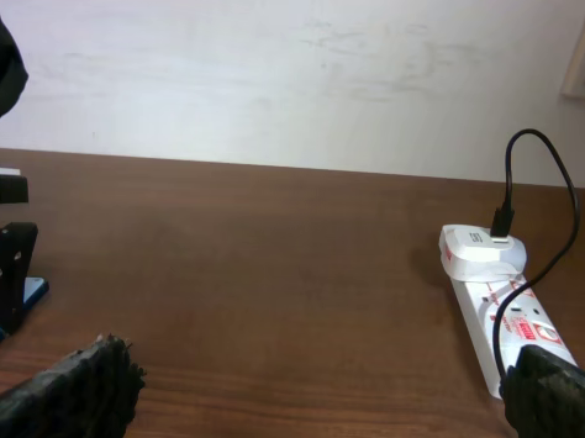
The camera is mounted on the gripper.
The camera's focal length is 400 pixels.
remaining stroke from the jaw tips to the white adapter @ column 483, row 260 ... 22.8 centimetres
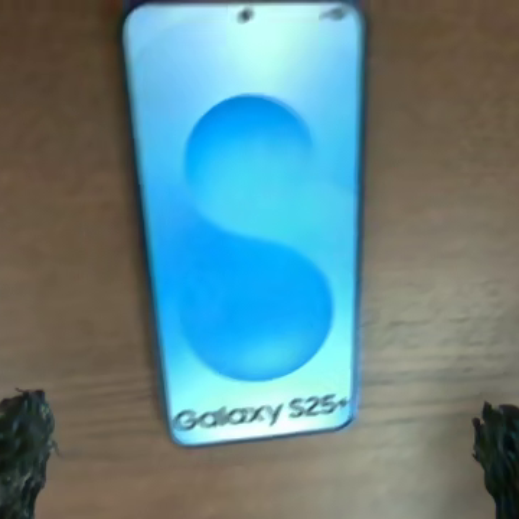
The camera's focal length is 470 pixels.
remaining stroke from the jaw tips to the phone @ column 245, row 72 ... 8.6 centimetres
